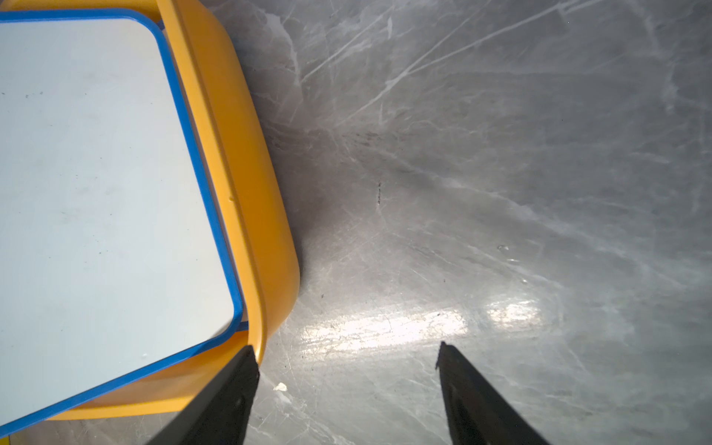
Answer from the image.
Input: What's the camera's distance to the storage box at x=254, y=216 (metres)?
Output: Roughly 0.136 meters.
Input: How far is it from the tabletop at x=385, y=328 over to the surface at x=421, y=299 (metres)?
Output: Roughly 0.033 meters.
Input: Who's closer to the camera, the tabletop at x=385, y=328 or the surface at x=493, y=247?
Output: The surface at x=493, y=247.
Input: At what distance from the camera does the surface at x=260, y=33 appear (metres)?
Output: Roughly 0.183 meters.
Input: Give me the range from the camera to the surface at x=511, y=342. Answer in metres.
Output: Roughly 0.153 meters.
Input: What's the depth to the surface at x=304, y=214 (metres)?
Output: Roughly 0.188 meters.
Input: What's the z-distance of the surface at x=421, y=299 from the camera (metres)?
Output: Roughly 0.167 meters.
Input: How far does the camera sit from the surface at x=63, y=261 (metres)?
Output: Roughly 0.156 meters.
